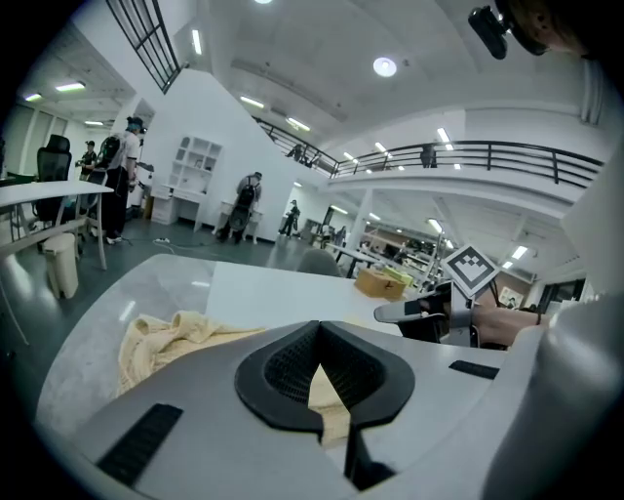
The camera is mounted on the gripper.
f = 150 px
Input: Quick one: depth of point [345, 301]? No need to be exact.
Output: 52 centimeters.
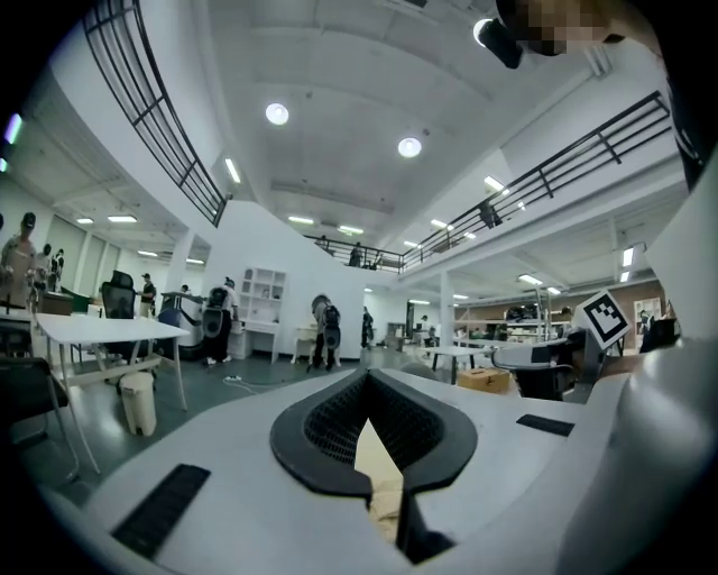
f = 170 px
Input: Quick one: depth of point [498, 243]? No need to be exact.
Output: 257 centimeters.
